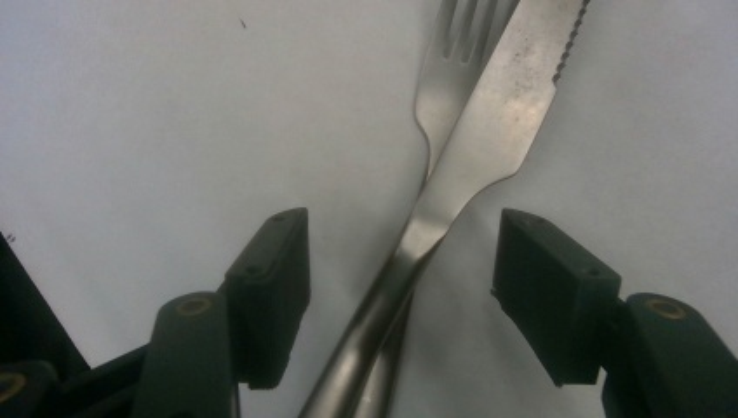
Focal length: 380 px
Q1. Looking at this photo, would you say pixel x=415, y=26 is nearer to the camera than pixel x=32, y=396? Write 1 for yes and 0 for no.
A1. 0

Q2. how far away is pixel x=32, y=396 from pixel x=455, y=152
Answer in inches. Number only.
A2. 3.8

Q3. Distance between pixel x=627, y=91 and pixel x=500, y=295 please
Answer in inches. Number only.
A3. 2.9

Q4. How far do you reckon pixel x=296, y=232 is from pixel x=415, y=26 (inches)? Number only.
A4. 3.1

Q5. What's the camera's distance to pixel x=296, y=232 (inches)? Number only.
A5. 3.4

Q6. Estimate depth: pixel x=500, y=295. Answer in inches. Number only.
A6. 4.4

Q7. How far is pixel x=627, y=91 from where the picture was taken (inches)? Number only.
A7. 4.5

